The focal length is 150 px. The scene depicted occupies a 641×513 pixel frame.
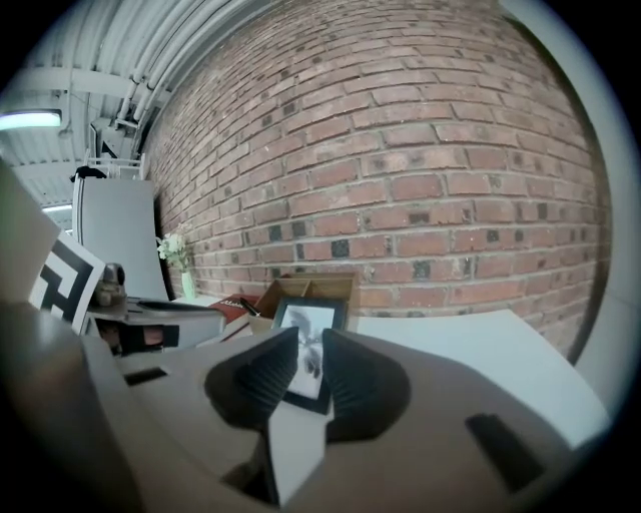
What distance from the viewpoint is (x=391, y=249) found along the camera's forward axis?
30.0 cm

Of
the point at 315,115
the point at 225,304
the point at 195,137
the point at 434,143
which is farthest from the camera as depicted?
the point at 195,137

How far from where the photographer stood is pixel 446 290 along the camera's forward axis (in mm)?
262

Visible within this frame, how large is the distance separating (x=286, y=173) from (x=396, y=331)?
0.452m

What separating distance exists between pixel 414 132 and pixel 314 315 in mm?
409

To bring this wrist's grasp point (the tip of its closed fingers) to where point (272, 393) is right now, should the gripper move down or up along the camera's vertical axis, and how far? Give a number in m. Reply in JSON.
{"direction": "down", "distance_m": 0.034}

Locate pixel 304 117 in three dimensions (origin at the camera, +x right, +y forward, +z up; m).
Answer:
(-0.022, 0.314, 0.363)

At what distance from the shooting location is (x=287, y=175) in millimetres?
364

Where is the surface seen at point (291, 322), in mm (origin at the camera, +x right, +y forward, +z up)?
(-33, 223, -103)

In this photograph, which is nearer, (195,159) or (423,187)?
(423,187)

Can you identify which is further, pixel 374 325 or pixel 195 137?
pixel 195 137

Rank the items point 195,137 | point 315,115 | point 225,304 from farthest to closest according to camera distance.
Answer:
point 195,137, point 225,304, point 315,115

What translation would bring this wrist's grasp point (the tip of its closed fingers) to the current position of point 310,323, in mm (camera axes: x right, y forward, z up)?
(3, 105, -46)

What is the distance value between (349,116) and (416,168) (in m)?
0.197

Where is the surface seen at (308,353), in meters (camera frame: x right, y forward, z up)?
(-0.006, 0.198, -0.141)

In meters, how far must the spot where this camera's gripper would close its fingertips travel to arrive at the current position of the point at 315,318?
0.113

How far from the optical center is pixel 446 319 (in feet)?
0.851

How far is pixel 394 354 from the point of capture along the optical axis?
6.2cm

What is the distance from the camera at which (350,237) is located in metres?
0.331

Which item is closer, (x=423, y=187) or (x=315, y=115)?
(x=423, y=187)

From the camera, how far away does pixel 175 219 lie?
668mm

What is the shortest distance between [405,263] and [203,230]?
0.716 metres

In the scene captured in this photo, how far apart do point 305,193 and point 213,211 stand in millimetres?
392

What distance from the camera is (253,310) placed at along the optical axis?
0.273 m

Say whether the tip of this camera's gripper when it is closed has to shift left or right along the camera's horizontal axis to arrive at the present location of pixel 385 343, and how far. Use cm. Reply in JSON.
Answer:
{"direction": "right", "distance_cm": 4.9}

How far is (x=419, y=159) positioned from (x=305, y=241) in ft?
1.037

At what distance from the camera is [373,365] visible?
63mm
